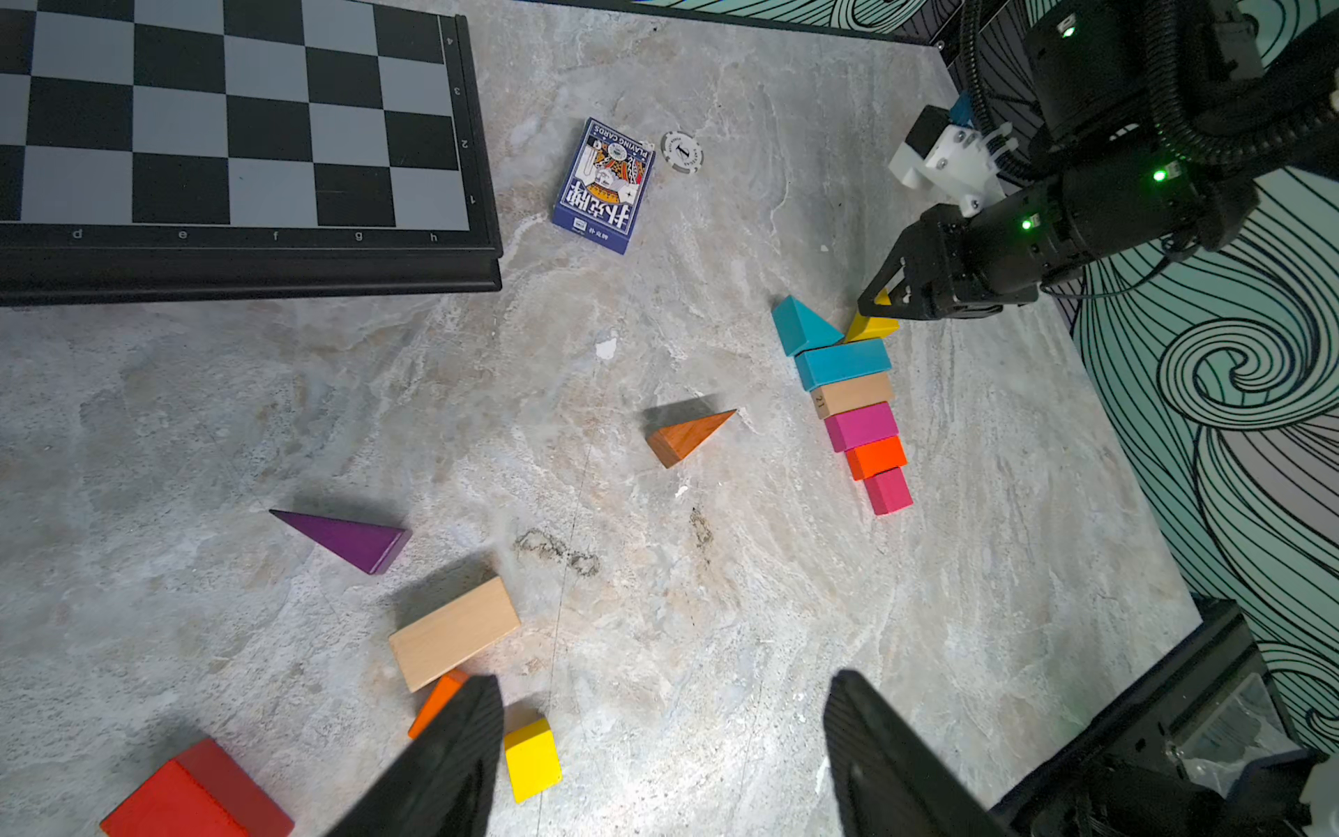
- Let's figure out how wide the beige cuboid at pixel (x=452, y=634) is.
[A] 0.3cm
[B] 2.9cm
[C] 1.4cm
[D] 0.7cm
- B
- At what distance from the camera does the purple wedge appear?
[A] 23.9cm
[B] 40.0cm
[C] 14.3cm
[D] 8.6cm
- A
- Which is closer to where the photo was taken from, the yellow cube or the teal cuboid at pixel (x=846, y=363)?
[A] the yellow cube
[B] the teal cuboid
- A
